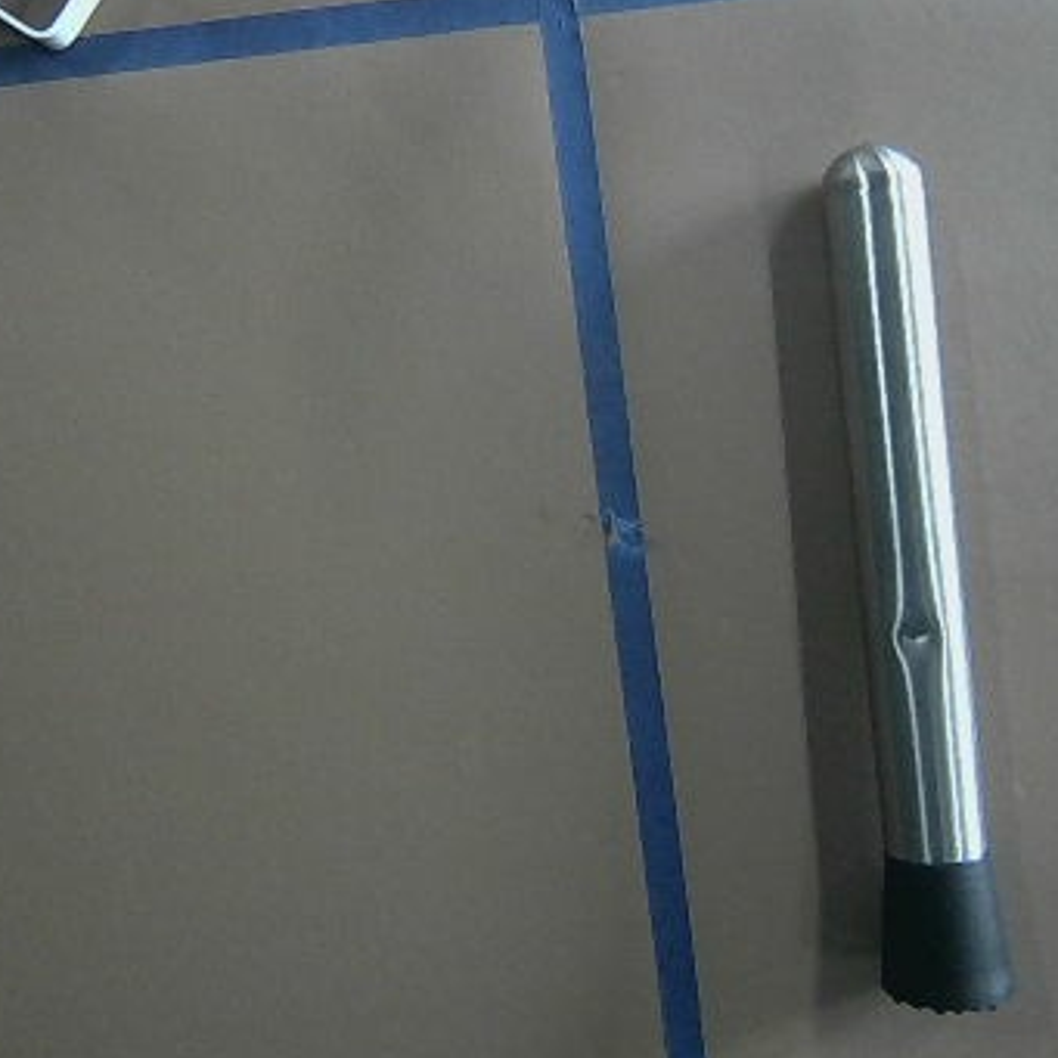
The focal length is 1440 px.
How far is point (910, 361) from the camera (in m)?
0.349
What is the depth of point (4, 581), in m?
0.357
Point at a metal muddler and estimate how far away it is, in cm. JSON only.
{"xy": [944, 960], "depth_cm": 34.7}
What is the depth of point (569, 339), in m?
0.360
